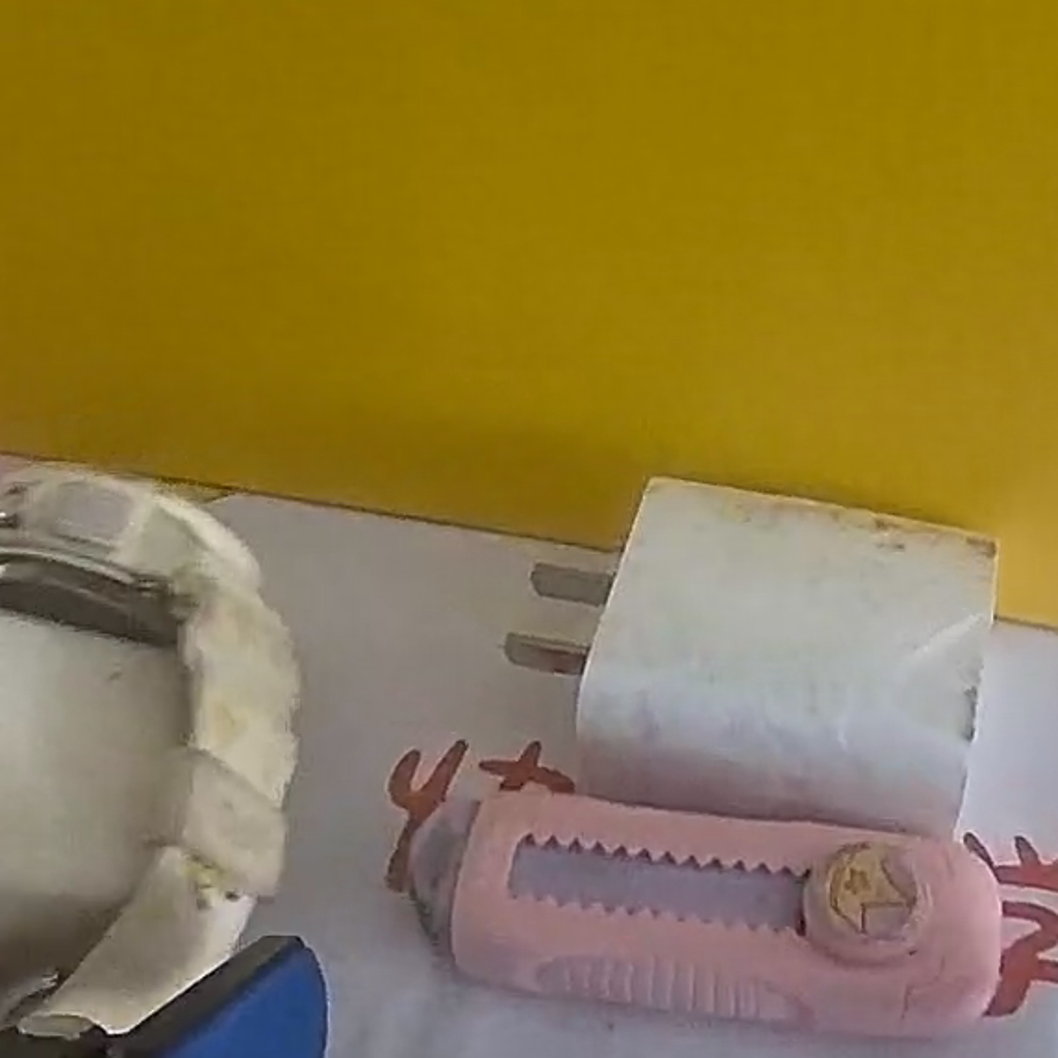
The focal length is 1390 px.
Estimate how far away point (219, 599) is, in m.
0.169
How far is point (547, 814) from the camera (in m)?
0.174
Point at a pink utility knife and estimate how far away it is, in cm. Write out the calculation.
Location: (829, 929)
Edge pixels: (692, 1012), (716, 815)
Size in the image = sqrt((716 - 692)**2 + (1012 - 815)**2) = 198 px
True size ~ 2.5 cm
Distance from the camera = focal length * true size / size in the image = 1390 * 2.5 / 198 = 17.6 cm
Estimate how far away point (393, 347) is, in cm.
18.9
